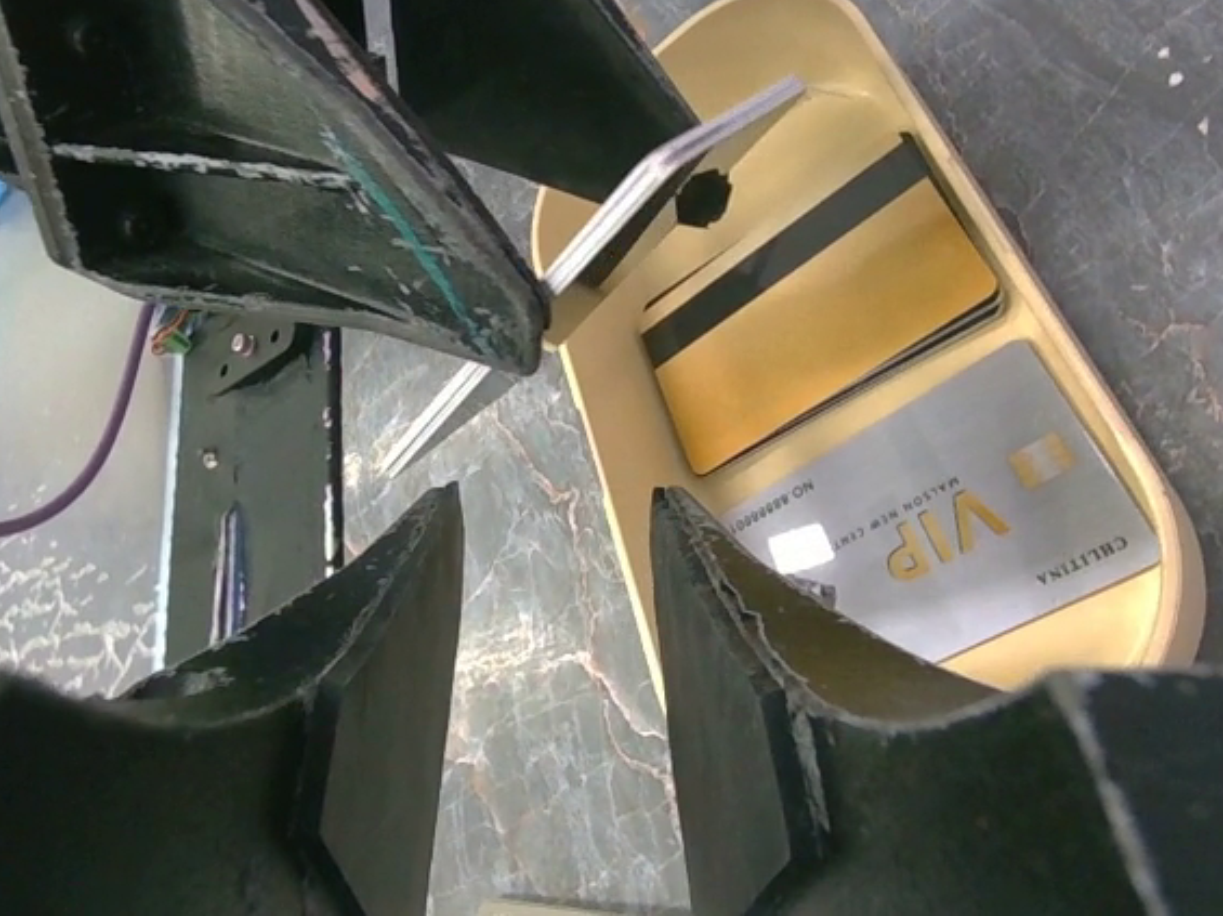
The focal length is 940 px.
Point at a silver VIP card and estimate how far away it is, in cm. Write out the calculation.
Pixel: (962, 520)
Endpoints: (877, 422), (1002, 633)
Size in pixels = sqrt((1002 - 877)^2 + (633 - 422)^2) = 245 px
Real size ≈ 5.3 cm
Distance from the camera = focal length * real size / size in pixels = 940 * 5.3 / 245 = 20.3 cm
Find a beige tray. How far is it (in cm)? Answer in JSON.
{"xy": [782, 29], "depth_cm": 23.6}
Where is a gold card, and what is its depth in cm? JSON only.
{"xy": [847, 289], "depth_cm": 22.7}
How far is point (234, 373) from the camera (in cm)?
42.0
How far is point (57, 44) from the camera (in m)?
0.134
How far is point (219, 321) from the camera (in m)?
0.448
